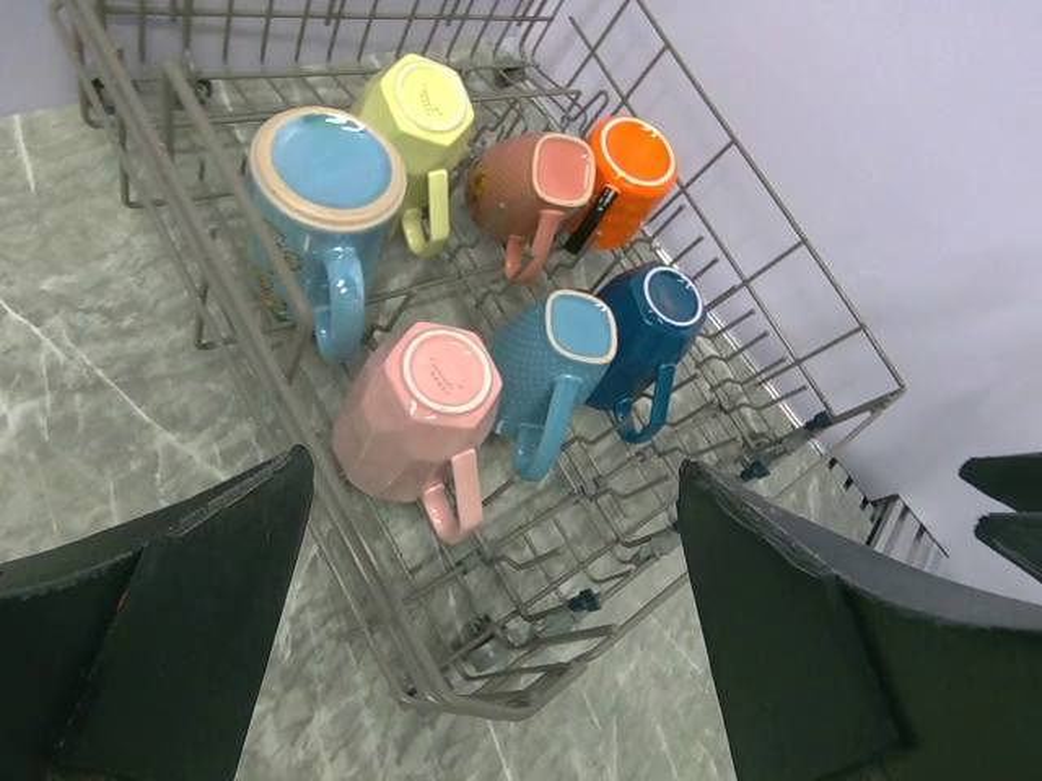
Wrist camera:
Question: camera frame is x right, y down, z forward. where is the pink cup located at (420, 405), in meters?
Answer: (-0.048, 0.006, 0.317)

